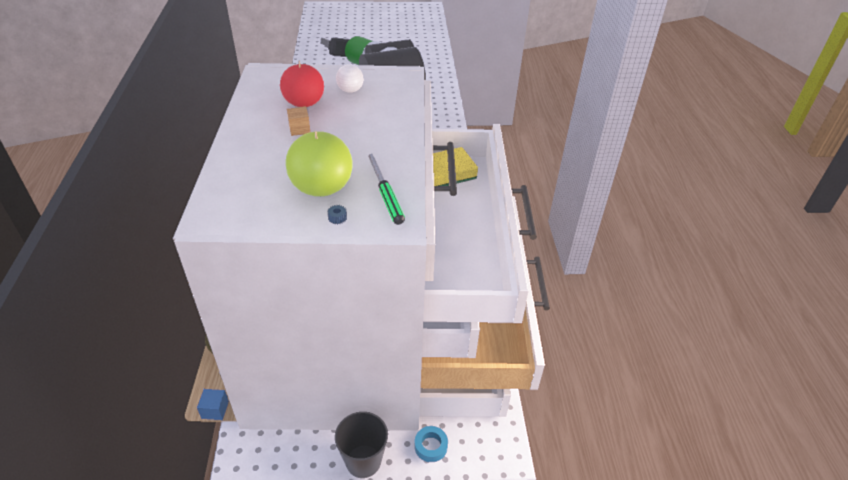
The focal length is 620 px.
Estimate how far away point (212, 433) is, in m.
1.98
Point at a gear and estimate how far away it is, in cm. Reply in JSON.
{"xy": [337, 214], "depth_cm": 75.2}
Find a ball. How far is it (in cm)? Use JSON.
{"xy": [349, 78], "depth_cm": 95.3}
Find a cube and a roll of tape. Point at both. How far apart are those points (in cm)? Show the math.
Cube: at (298, 121), depth ≈ 87.9 cm
Roll of tape: at (427, 453), depth ≈ 98.2 cm
Difference in the image plane ≈ 54.1 cm
Depth difference = 98.2 - 87.9 = 10.3 cm
Distance = sqrt(difference in the image plane^2 + depth difference^2) = sqrt(54.1^2 + 10.3^2) = 55.1 cm
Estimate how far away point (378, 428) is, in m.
0.97
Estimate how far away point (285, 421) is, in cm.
100.8
